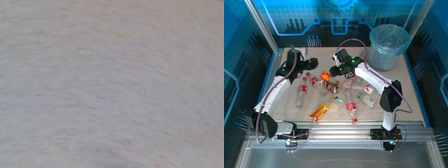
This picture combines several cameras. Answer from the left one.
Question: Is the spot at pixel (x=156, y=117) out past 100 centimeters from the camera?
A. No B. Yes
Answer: A.

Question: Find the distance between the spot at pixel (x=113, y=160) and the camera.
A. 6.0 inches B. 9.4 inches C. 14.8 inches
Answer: C.

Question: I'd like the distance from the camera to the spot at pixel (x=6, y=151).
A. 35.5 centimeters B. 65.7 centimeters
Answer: A.

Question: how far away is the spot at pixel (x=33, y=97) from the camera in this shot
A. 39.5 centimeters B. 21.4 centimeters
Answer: A.

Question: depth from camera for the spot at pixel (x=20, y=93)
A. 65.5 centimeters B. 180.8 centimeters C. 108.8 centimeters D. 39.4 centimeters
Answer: D.

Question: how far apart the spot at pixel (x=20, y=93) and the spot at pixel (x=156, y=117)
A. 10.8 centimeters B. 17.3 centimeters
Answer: B.

